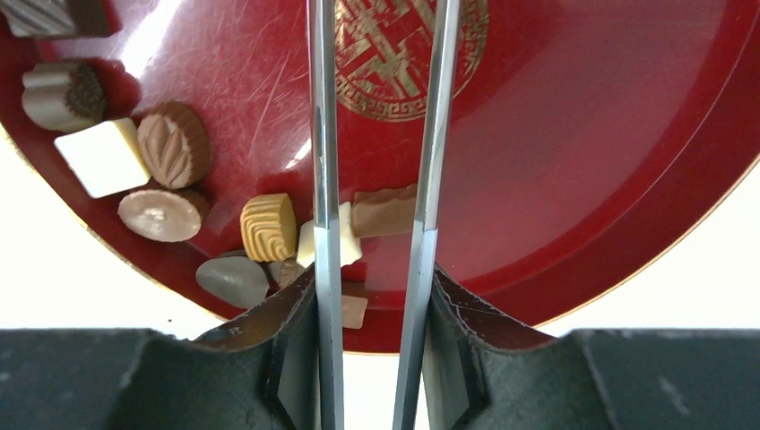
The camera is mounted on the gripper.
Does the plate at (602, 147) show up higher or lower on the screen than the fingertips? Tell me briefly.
The plate at (602, 147) is higher in the picture.
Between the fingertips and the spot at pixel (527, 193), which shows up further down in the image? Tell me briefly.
The fingertips are further down in the image.
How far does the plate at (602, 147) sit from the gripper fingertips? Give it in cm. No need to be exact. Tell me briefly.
About 12 centimetres straight-line.
